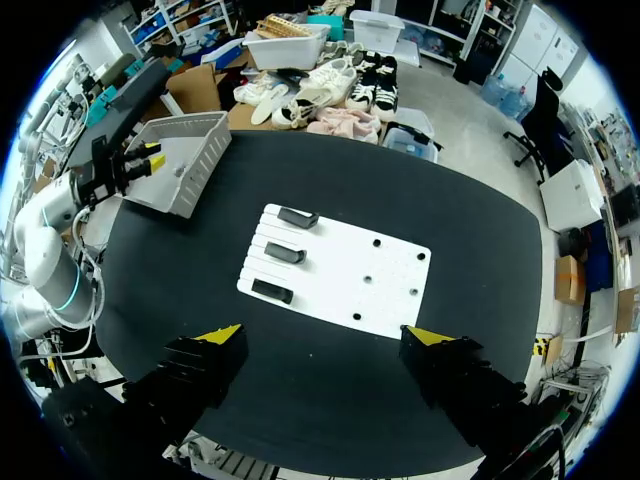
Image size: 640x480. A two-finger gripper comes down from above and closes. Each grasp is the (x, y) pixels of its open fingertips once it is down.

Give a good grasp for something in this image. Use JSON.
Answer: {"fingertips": [[295, 233], [303, 210]]}

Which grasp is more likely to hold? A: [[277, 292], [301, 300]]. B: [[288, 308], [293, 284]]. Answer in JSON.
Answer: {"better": "B", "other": "finger_hits_object"}

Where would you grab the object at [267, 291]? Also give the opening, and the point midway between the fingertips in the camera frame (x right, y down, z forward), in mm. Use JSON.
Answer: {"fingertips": [[271, 303], [279, 278]], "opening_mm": 41, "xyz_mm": [-77, 62, 317]}

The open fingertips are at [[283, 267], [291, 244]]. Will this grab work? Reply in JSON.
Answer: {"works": true}

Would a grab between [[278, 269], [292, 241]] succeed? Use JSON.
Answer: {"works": true}

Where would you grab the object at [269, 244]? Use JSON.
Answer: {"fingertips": [[283, 268], [291, 243]]}

